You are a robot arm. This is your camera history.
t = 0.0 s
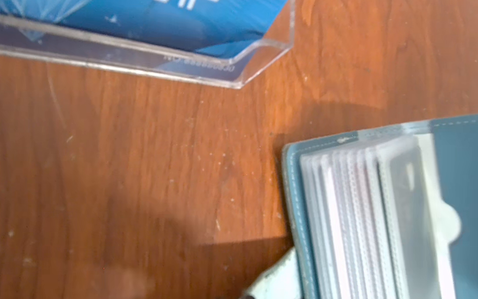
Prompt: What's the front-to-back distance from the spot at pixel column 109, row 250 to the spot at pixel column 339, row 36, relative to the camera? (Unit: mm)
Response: My estimate is 70 mm.

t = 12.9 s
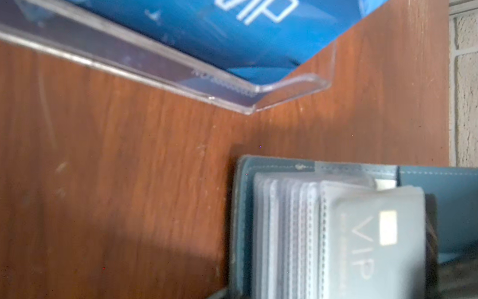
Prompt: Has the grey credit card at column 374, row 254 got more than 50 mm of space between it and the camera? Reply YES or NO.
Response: YES

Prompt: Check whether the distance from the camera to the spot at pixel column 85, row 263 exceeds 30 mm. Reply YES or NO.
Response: YES

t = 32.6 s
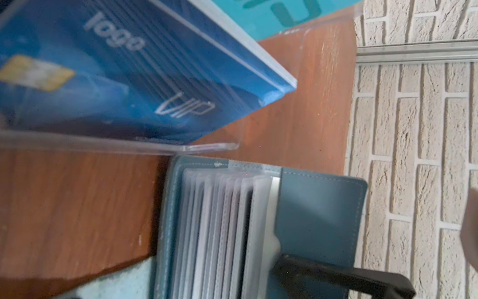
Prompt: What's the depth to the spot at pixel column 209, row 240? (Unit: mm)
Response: I'd say 128 mm.

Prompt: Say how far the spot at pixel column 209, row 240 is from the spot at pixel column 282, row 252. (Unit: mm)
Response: Around 80 mm, point to point.

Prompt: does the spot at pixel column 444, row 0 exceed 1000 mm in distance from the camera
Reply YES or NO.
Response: NO

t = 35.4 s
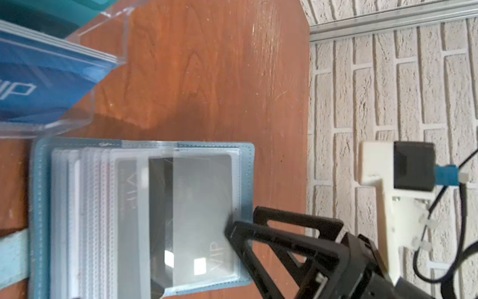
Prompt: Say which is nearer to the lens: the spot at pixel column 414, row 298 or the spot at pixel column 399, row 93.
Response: Going with the spot at pixel column 414, row 298.

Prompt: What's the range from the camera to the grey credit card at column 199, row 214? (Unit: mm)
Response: 215 mm from the camera.

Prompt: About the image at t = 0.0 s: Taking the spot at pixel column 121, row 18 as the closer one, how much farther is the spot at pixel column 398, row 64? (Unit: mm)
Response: 112 mm.

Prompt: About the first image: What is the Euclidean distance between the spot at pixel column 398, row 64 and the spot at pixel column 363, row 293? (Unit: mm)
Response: approx 140 mm

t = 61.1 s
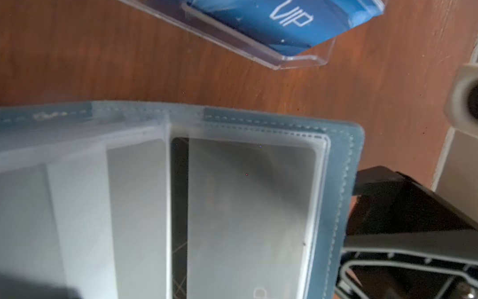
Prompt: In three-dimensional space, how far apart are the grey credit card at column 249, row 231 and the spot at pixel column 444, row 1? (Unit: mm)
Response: The distance is about 440 mm.

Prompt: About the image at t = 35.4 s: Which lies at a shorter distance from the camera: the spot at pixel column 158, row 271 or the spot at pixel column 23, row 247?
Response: The spot at pixel column 23, row 247 is closer.

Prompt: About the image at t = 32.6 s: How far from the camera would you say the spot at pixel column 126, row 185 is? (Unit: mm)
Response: Estimated at 113 mm.

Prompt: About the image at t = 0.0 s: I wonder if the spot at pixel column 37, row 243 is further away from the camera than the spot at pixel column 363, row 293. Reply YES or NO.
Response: NO

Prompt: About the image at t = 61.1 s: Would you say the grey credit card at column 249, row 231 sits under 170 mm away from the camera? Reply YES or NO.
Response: YES

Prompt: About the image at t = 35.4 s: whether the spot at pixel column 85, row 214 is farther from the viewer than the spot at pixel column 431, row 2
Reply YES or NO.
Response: NO

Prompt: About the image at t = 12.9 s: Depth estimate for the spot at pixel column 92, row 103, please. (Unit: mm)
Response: The camera is 68 mm from the spot at pixel column 92, row 103.

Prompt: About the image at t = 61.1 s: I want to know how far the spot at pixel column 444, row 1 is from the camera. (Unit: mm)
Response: Roughly 394 mm from the viewpoint.

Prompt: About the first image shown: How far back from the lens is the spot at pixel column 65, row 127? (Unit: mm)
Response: Roughly 89 mm.

